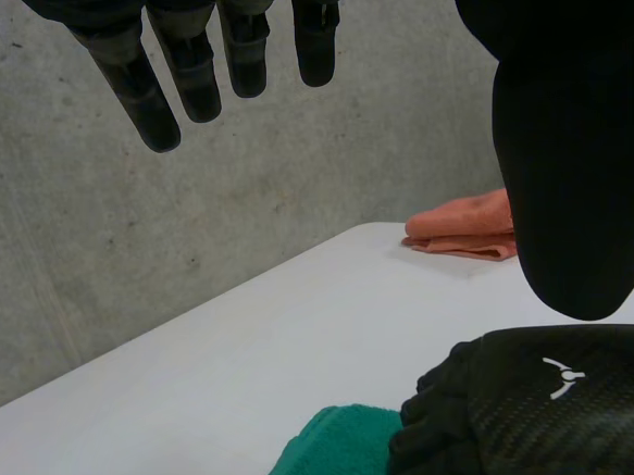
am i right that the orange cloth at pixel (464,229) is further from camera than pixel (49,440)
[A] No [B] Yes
[B]

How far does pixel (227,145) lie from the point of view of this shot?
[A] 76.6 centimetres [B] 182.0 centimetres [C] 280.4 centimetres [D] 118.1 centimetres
[A]

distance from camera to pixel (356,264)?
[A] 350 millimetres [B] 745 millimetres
[B]

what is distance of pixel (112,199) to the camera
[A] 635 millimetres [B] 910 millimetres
[A]

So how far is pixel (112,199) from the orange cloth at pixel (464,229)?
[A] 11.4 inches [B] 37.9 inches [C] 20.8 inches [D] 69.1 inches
[C]

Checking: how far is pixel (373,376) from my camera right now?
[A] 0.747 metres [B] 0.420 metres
[B]

